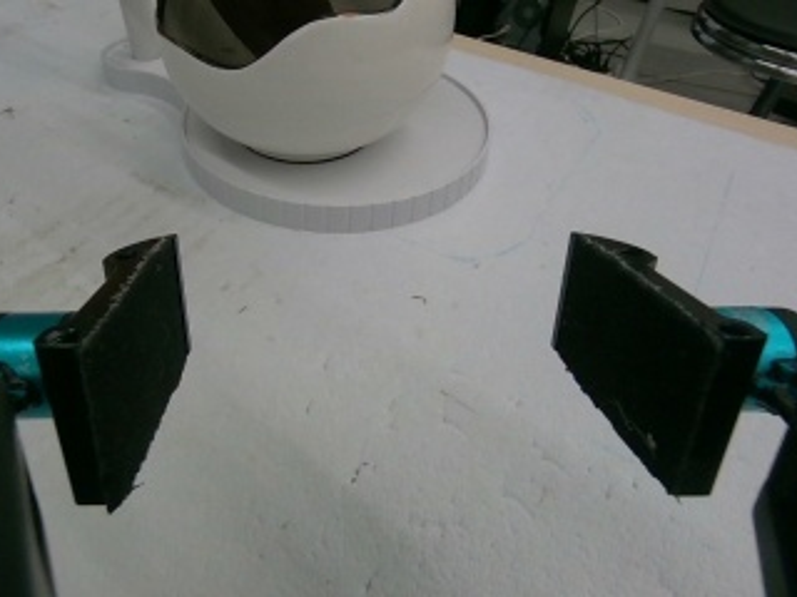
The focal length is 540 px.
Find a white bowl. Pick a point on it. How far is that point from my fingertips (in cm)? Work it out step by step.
Where the fingertips would meet: at (370, 329), depth: about 11.2 cm
White bowl: at (322, 93), depth: about 21.1 cm
Ahead = object depth - fingertip depth = 21.1 - 11.2 = 9.9 cm
Right of the fingertips: about -1.1 cm
Down from the fingertips: about -8.6 cm
Distance = sqrt(ahead^2 + right^2 + down^2) = sqrt(9.9^2 + (-1.1)^2 + (-8.6)^2) = 13.2 cm
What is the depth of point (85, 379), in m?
0.072
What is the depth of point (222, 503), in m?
0.163
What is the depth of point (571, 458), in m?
0.174
